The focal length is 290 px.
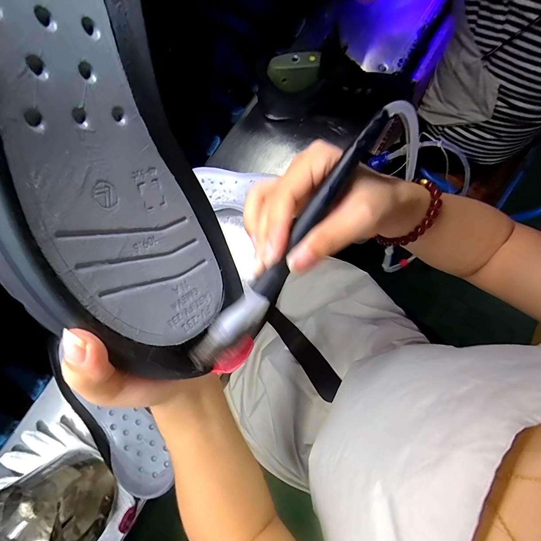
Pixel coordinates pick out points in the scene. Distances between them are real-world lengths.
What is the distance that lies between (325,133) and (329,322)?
0.40 m

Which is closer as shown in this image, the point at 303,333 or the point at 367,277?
the point at 303,333

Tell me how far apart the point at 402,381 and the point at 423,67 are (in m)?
0.83

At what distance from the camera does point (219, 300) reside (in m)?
0.21

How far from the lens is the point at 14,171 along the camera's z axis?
0.12m

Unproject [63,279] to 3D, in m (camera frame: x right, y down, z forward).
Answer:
(-0.095, 0.004, 0.134)

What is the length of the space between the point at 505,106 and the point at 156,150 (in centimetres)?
62.2

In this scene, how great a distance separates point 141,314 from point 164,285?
0.02 meters

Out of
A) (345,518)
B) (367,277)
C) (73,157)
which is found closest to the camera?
(73,157)

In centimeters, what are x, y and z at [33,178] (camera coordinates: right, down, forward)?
(-10.0, -3.9, 12.3)

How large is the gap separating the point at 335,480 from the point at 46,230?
0.26 m

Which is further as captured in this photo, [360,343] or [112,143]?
[360,343]

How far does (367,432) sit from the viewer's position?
0.720 feet

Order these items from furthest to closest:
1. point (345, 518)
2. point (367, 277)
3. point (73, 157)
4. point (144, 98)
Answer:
point (367, 277) > point (345, 518) > point (144, 98) > point (73, 157)

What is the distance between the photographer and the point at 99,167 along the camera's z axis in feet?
0.49

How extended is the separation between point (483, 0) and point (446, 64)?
19.4 centimetres

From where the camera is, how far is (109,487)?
0.44 metres

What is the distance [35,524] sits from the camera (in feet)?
1.32

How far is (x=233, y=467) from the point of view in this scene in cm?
23.9

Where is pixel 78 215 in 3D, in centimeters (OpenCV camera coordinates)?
(-9.3, -2.7, 14.1)

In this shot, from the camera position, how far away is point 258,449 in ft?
1.57

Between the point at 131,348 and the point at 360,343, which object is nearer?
the point at 131,348

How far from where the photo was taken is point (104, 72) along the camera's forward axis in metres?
0.15
